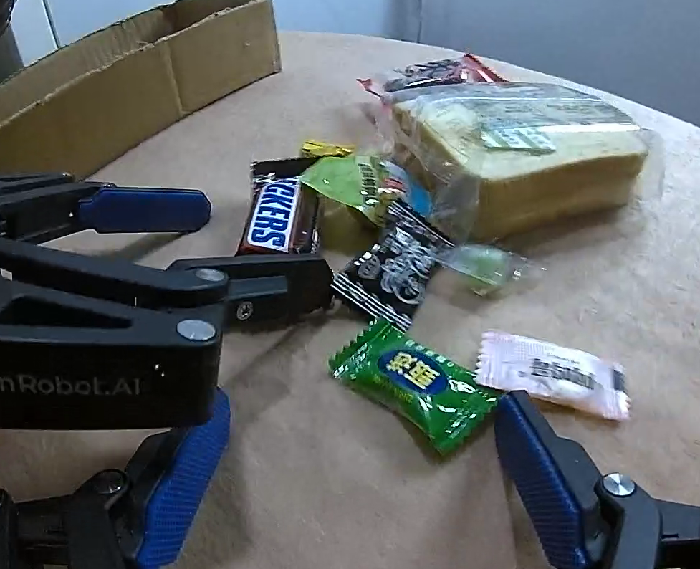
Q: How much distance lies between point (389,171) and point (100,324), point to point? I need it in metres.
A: 0.14
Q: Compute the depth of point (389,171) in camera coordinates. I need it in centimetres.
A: 18
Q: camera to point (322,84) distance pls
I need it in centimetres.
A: 30
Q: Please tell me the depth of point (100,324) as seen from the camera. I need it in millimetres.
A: 70
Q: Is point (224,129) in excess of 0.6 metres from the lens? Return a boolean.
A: False
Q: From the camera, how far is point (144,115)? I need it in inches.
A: 10
